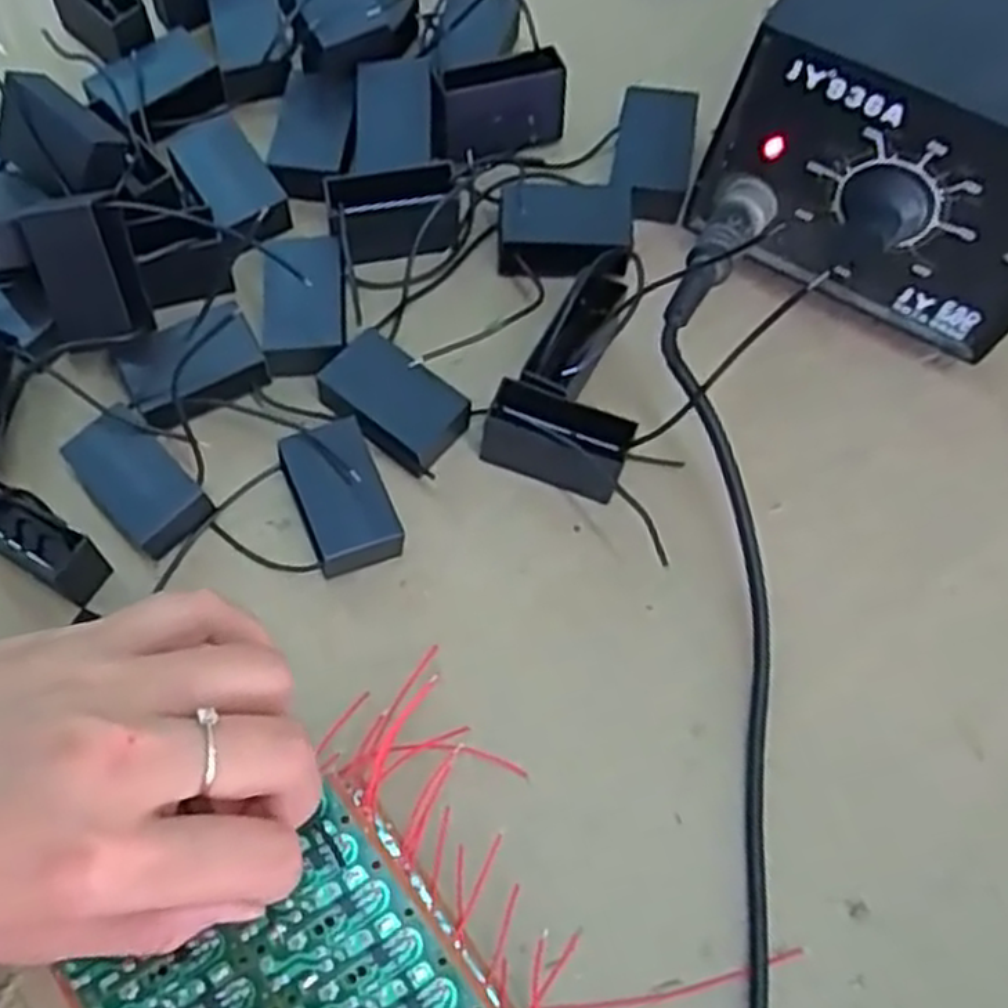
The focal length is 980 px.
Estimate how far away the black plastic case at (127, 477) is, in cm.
33.7
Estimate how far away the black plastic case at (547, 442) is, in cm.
33.5
